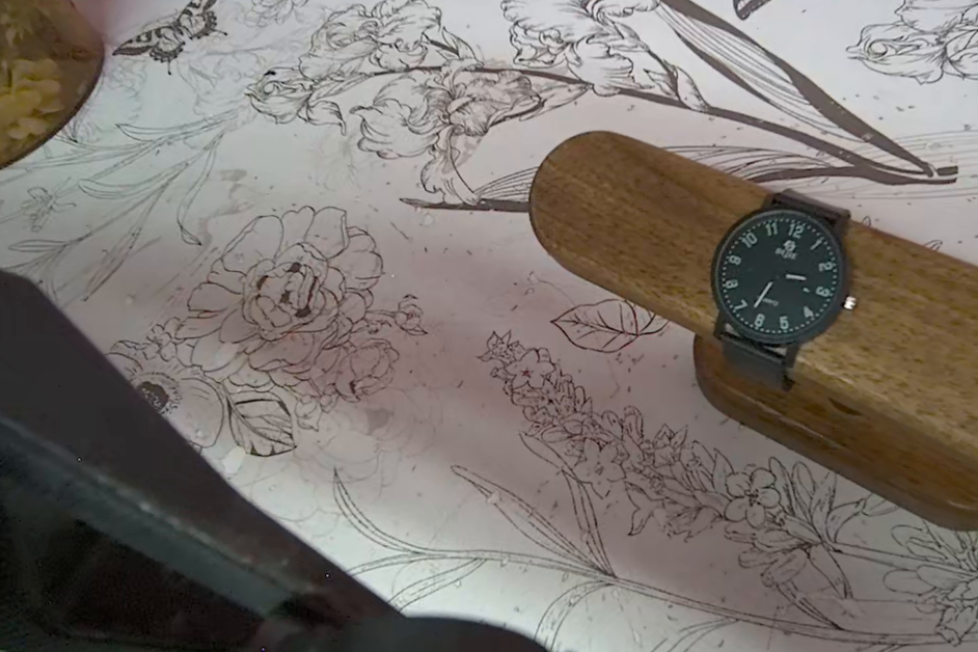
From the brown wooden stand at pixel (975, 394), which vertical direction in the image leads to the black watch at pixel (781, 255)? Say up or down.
Up.
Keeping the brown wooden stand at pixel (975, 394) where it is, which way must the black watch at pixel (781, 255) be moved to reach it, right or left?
Right.
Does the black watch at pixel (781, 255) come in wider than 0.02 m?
Yes.
